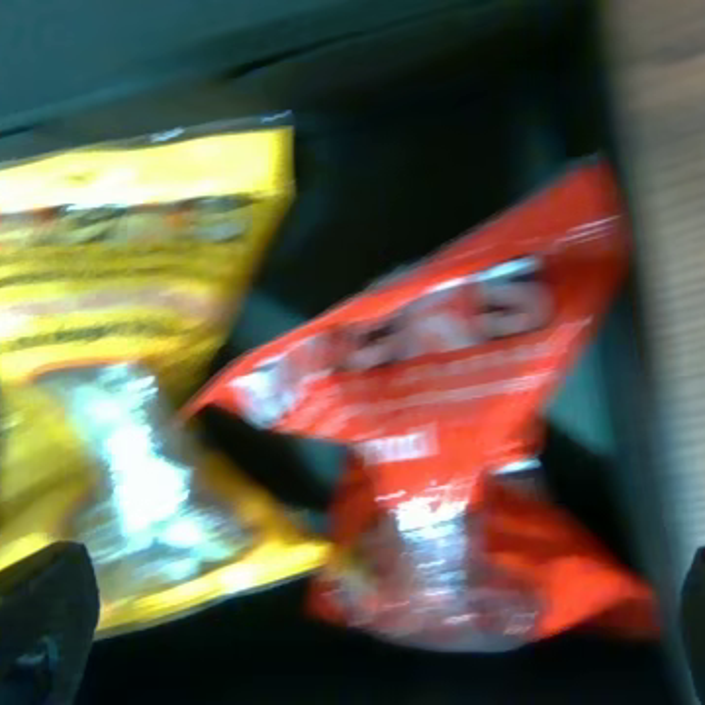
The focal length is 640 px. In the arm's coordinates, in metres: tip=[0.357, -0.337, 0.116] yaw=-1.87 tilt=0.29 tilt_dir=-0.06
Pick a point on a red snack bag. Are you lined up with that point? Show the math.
Red snack bag: pixel (414, 375)
Going straight down, the gripper lands at: (395, 455)
Offset right in the picture ~ 0.003 m
Offset up in the picture ~ 0.020 m
Picture right, in the arm's axes = (cos(yaw), sin(yaw)) = (cos(-1.87), sin(-1.87)) = (-0.295, -0.956)
Picture up, in the arm's axes = (-sin(yaw), cos(yaw)) = (0.956, -0.295)
Move = offset right * picture right + offset up * picture up = 0.003 * (-0.295, -0.956) + 0.020 * (0.956, -0.295) = (0.018, -0.009) m
Goal = tip + move = (0.357, -0.337) + (0.018, -0.009) = (0.375, -0.346) m
Distance to move = sqrt(0.018**2 + (-0.009)**2) = 0.02012 m
Lined up (within 0.02 m)? 0.02012 >= 0.02, so no
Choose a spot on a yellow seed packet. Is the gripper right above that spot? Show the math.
Yellow seed packet: pixel (67, 261)
Going straight down, the gripper lands at: (395, 455)
Offset right in the picture ~ -0.086 m
Offset up in the picture ~ 0.044 m
Picture right, in the arm's axes = (cos(yaw), sin(yaw)) = (cos(-1.87), sin(-1.87)) = (-0.295, -0.956)
Picture up, in the arm's axes = (-sin(yaw), cos(yaw)) = (0.956, -0.295)
Move = offset right * picture right + offset up * picture up = -0.086 * (-0.295, -0.956) + 0.044 * (0.956, -0.295) = (0.067, 0.069) m
Goal = tip + move = (0.357, -0.337) + (0.067, 0.069) = (0.424, -0.268) m
Distance to move = sqrt(0.067**2 + 0.069**2) = 0.096 m
Lined up (within 0.02 m)? 0.096 >= 0.02, so no
